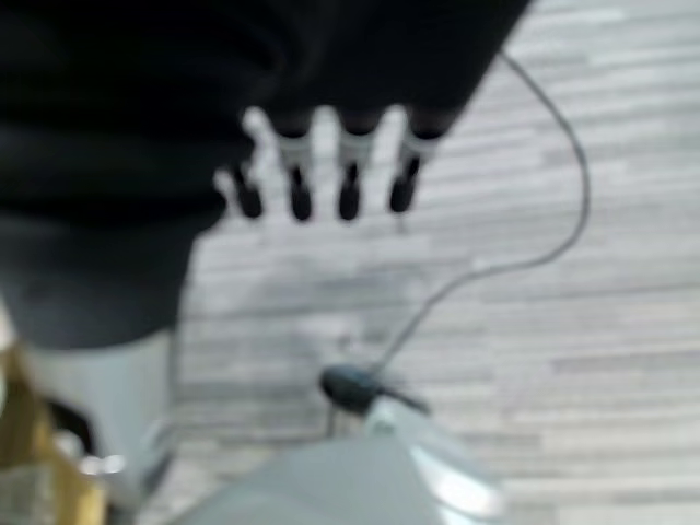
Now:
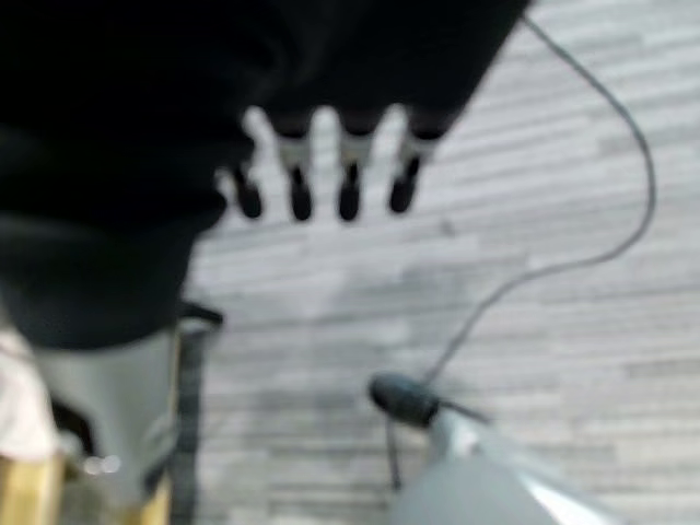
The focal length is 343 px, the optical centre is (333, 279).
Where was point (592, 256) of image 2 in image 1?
[529, 260]
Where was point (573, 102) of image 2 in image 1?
[522, 114]
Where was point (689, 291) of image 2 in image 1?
[613, 295]
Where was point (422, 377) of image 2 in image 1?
[370, 369]
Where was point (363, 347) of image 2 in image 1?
[316, 339]
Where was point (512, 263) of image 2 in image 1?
[458, 263]
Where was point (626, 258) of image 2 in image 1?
[559, 263]
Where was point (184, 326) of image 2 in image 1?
hidden
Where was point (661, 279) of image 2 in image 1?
[588, 283]
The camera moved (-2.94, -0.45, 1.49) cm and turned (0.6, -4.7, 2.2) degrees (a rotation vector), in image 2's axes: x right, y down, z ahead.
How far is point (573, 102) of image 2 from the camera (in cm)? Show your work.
In image 1: (522, 114)
Lens distortion: small
With the camera's turn undone = (522, 114) rotated by (-0.6, 4.7, -2.2) degrees = (552, 102)
Shift in x = 552 − 573 = -21 px
Pixels from centre = 552 − 333 = 219 px
Depth = (focal length × move right − pixels from centre × move ahead) / shift = (343 × (-2.94) − 219 × 1.49) / (-21) = (-1008.42 − 326.31) / (-21) = -1334.73 / (-21) = 63.6 cm
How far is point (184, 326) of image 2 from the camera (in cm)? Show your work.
In image 1: hidden, so can't triangulate
Depth ≈ 74.5 cm
